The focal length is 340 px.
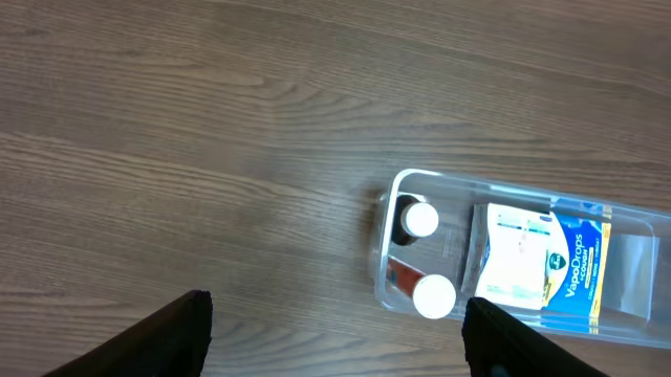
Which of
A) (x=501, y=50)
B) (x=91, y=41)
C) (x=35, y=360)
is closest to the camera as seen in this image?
(x=35, y=360)

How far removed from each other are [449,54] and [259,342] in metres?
0.421

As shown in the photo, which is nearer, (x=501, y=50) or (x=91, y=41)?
(x=91, y=41)

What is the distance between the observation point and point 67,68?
38.5cm

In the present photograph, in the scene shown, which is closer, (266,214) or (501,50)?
(266,214)

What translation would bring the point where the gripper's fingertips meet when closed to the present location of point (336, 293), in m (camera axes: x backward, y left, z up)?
(-0.300, 0.001, -0.087)

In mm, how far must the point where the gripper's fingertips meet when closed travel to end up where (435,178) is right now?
255

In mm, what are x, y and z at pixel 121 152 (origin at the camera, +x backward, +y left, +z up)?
(-383, 245, 42)

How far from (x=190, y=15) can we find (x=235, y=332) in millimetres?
376

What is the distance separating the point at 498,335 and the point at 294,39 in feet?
1.361

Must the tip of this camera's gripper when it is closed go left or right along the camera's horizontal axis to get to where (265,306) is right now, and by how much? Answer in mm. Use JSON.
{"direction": "left", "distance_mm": 80}

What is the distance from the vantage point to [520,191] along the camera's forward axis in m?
0.337

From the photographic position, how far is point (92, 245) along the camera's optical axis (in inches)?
14.61

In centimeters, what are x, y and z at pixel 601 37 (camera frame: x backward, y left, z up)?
(-46.5, -36.4, 21.1)

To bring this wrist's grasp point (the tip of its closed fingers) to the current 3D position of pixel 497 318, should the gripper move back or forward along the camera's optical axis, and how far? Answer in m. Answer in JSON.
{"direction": "back", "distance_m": 0.017}

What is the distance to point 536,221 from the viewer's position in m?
0.381

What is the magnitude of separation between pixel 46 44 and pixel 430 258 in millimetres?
510

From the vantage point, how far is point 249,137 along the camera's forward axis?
0.400 meters

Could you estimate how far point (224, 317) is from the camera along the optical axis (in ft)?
1.245

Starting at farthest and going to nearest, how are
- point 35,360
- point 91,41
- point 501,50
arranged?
1. point 501,50
2. point 91,41
3. point 35,360

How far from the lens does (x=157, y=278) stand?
0.375 metres

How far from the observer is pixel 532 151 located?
0.439 metres

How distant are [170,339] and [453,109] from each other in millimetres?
425

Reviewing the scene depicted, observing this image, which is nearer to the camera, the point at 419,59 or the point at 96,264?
the point at 96,264

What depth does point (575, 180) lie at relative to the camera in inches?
17.39

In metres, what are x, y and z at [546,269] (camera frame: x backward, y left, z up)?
(-0.378, -0.235, -0.090)

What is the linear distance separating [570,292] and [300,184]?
0.331m
